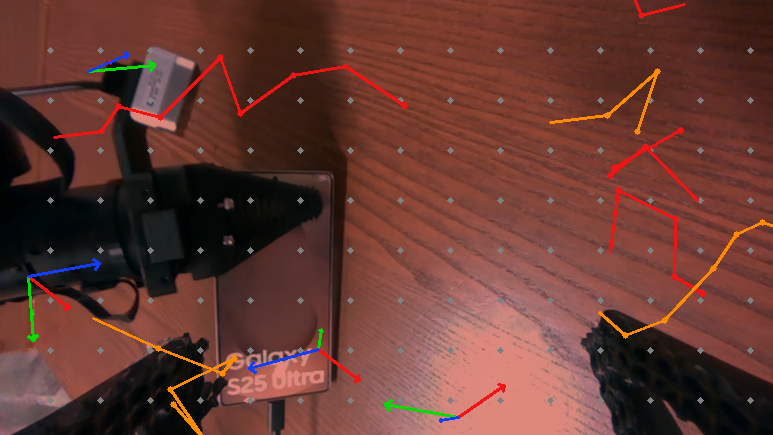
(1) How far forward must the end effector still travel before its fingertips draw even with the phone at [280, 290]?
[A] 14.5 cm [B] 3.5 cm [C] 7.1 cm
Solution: [A] 14.5 cm
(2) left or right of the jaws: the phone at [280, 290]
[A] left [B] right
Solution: [A] left
